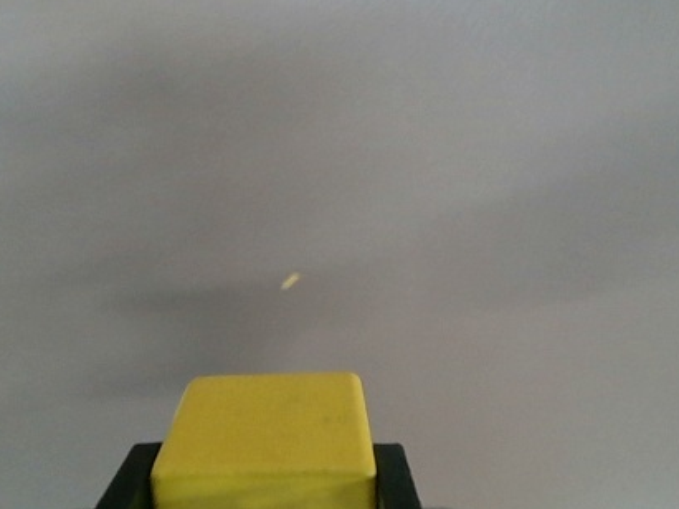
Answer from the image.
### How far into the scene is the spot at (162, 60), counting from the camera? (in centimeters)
26 cm.

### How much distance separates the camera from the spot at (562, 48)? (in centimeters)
26 cm.

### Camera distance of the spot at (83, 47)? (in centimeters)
26 cm.

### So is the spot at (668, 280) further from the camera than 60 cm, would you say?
No.

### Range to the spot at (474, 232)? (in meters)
0.30 m.

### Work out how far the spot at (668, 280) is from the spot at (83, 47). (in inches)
11 in.

